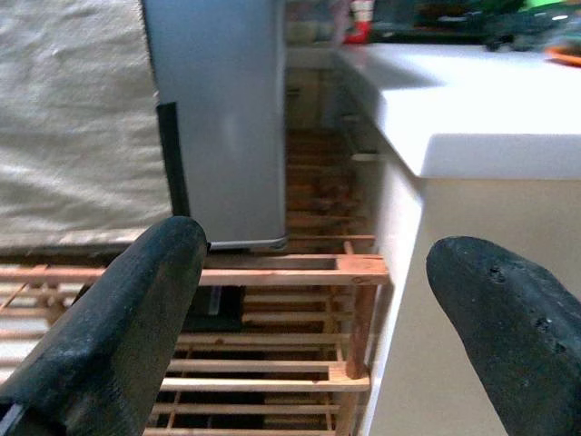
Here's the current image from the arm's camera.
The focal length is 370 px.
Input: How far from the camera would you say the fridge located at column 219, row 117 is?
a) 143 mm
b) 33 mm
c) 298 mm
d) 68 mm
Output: c
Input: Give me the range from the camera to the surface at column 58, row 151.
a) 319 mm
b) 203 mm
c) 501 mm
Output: a
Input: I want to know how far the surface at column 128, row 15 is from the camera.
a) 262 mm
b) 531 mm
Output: a
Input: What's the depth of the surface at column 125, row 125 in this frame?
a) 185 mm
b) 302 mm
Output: b
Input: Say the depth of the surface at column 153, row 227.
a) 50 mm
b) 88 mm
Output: b
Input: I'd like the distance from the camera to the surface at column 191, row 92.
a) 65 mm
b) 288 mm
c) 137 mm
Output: b
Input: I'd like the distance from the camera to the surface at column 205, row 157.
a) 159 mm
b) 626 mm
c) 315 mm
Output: c
